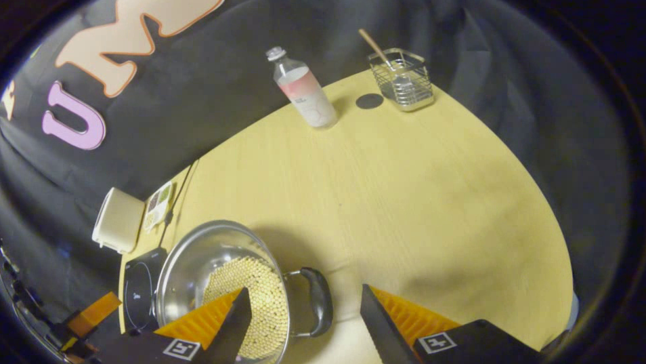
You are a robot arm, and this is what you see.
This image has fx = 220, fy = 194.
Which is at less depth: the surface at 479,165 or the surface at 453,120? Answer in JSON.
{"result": "surface at 479,165"}

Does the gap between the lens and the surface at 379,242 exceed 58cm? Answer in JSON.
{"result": false}

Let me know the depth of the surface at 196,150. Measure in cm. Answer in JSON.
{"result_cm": 54.3}

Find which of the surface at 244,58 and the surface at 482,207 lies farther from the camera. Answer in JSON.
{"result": "surface at 244,58"}

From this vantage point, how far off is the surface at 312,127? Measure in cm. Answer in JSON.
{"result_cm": 39.6}

